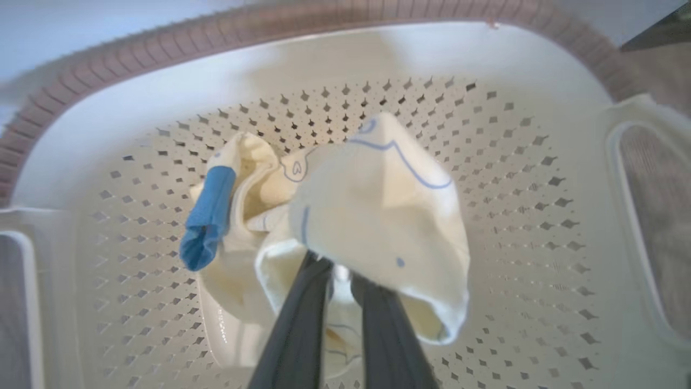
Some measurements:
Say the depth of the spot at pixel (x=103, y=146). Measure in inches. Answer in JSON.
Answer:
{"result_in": 5.9}
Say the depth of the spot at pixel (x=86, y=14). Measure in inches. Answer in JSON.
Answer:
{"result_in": 3.7}
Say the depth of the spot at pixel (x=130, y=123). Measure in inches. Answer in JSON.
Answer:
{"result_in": 5.6}
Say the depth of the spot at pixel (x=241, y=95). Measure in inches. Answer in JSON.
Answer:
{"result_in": 5.7}
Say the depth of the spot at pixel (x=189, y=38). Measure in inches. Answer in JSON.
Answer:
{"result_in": 4.5}
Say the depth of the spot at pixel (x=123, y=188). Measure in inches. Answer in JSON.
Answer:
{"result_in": 7.0}
